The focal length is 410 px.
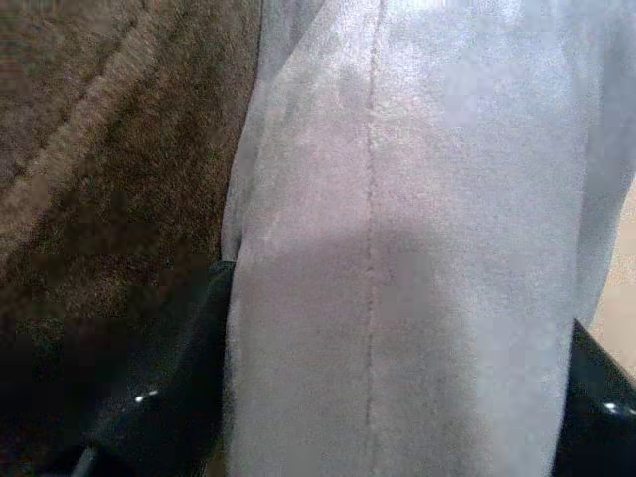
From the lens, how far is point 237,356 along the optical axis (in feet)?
0.241

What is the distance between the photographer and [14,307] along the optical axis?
0.061 metres

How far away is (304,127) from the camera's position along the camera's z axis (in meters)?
0.075

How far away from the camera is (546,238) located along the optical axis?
0.063 metres

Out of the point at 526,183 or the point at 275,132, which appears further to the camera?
the point at 275,132

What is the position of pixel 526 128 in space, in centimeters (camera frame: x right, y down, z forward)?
(3.3, -1.8, 6.5)

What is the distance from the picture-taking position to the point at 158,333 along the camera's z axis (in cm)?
6.6

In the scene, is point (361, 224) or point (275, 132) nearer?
point (361, 224)

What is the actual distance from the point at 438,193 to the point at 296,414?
40 mm

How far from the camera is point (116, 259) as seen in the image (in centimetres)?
7.7

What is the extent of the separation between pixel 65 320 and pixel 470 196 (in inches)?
2.75

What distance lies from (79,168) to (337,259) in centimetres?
4.3

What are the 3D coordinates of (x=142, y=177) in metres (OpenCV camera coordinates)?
(-0.034, -0.012, 0.078)

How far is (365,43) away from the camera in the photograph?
0.231 feet

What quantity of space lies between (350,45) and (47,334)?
0.237 feet

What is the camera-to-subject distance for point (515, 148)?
64 mm

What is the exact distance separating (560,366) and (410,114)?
0.044m

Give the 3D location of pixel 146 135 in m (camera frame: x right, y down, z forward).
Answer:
(-0.032, -0.019, 0.075)

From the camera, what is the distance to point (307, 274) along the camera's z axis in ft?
0.210

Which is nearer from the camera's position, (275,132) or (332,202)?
(332,202)

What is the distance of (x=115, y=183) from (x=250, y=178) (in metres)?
0.032
